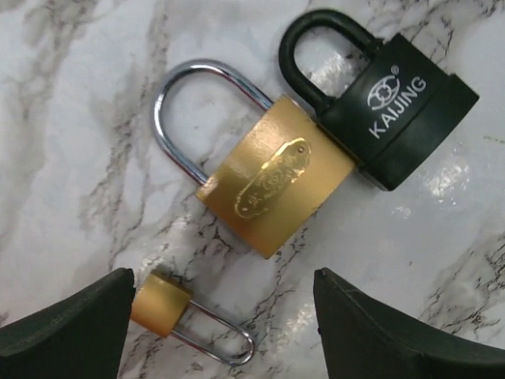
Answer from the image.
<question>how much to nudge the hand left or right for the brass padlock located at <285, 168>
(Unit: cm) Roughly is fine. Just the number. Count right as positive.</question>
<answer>3</answer>
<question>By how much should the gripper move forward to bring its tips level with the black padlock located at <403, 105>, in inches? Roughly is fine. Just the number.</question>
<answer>3</answer>
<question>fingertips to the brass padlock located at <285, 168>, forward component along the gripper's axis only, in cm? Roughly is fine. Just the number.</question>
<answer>6</answer>
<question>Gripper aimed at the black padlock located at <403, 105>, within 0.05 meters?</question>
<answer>No.</answer>
